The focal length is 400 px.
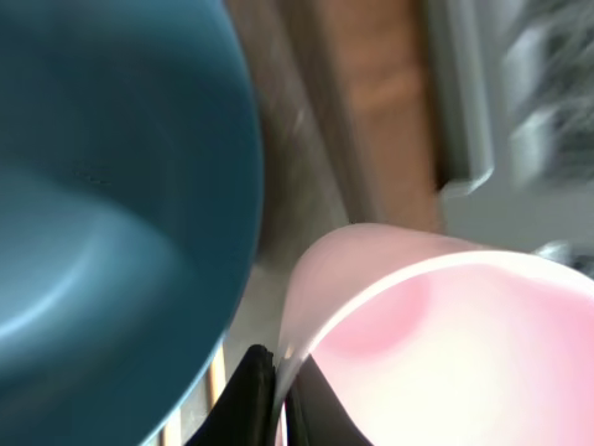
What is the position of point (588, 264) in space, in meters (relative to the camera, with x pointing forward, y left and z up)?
(0.213, -0.149, -0.021)

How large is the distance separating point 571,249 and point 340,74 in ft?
0.496

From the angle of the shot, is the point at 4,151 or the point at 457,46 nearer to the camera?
the point at 4,151

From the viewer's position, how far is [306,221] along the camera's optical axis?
0.679 feet

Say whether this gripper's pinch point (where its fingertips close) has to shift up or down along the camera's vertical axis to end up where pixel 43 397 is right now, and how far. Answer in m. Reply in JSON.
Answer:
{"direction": "down", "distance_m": 0.024}

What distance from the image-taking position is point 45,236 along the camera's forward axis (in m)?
0.139

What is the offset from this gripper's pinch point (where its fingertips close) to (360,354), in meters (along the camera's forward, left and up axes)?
(0.049, -0.029, -0.013)

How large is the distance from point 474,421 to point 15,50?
18.9cm

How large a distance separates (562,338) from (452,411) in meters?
0.042

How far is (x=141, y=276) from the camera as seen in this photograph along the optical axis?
0.472 ft

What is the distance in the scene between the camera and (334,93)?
21.2 centimetres

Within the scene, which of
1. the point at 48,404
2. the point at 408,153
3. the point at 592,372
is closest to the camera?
the point at 592,372

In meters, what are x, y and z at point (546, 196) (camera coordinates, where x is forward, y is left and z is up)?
(0.216, -0.130, 0.014)

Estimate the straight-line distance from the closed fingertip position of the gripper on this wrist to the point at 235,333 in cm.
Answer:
9.7

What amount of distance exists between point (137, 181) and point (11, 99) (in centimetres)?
4.9

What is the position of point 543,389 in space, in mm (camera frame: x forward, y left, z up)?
(111, -66, -45)

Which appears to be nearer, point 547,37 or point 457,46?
point 547,37

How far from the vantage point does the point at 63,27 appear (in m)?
0.130

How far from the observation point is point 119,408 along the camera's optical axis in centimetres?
12.1

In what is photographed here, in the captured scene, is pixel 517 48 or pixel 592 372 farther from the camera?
pixel 517 48

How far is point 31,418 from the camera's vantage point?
4.82 inches

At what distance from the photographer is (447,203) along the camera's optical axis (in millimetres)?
261

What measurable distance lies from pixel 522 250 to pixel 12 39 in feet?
0.846

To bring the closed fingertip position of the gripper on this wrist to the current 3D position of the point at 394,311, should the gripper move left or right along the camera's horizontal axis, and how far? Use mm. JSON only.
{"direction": "right", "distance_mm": 41}

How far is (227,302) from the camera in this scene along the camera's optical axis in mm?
130

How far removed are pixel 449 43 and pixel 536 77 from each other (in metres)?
0.052

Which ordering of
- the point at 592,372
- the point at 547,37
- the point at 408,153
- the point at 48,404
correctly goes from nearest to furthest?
the point at 592,372 → the point at 48,404 → the point at 547,37 → the point at 408,153
